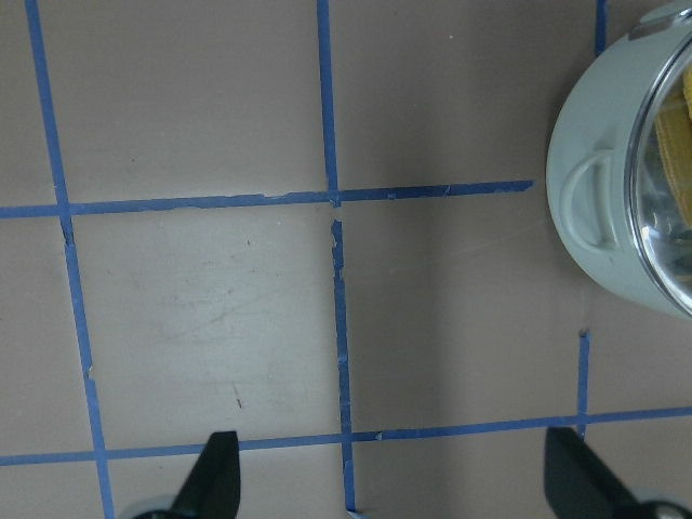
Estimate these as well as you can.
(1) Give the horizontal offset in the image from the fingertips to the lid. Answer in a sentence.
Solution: I need to move sideways to line up with the lid, and the move is 24.9 centimetres right.
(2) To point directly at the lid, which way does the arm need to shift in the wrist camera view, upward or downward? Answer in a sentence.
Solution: Seen from the hand camera, aiming at the lid calls for a shift up.
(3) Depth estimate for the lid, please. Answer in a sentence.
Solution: In camera coordinates, the lid has a depth of 40.8 centimetres.
